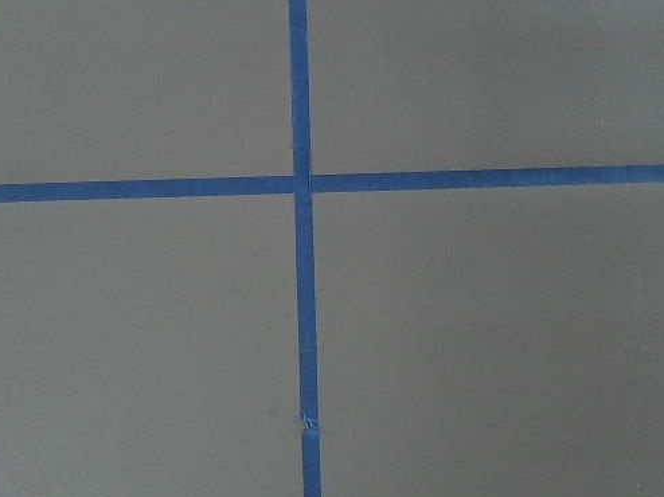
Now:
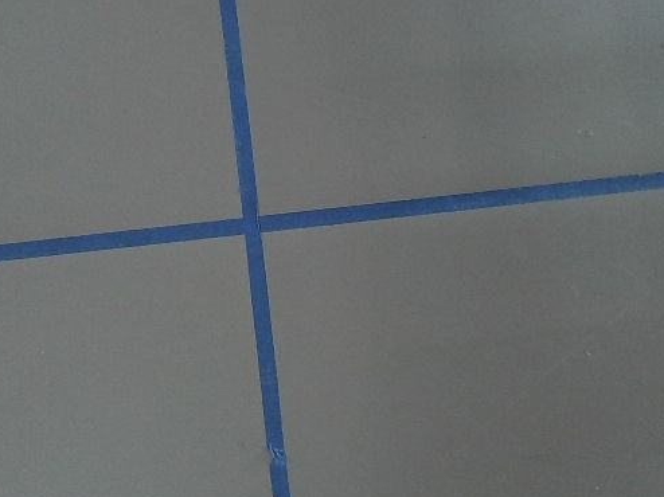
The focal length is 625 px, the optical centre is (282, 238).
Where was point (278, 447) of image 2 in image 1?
[312, 418]
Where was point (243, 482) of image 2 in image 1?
[273, 450]
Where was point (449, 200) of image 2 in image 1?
[515, 174]
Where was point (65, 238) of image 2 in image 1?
[104, 182]
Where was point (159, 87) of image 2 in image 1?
[214, 27]
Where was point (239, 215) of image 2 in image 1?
[291, 172]
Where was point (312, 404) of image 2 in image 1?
[351, 377]
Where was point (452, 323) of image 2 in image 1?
[505, 304]
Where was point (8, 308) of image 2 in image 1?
[40, 251]
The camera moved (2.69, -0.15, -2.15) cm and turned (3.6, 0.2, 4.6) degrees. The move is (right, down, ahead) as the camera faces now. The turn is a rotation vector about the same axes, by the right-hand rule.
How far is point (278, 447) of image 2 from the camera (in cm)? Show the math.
Same point in image 1: (312, 418)
Lens distortion: small
Without the rotation = (312, 418) rotated by (-3.6, -0.2, -4.6) degrees = (327, 458)
Parallax in x = 327 - 278 = 49 px
Pixels from centre = 327 - 282 = 45 px
Depth = (focal length · move right - pixels from centre · move ahead) / parallax = (625 · 2.69 - 45 · (-2.15)) / 49 = (1681.25 - (-96.75)) / 49 = 1778 / 49 = 36.3 cm
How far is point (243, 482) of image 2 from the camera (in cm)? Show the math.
Same point in image 1: (273, 450)
Lens distortion: small
Without the rotation = (273, 450) rotated by (-3.6, -0.2, -4.6) degrees = (290, 495)
Parallax in x = 290 - 243 = 47 px
Pixels from centre = 290 - 282 = 8 px
Depth = (focal length · move right - pixels from centre · move ahead) / parallax = (625 · 2.69 - 8 · (-2.15)) / 47 = (1681.25 - (-17.2)) / 47 = 1698.45 / 47 = 36.1 cm
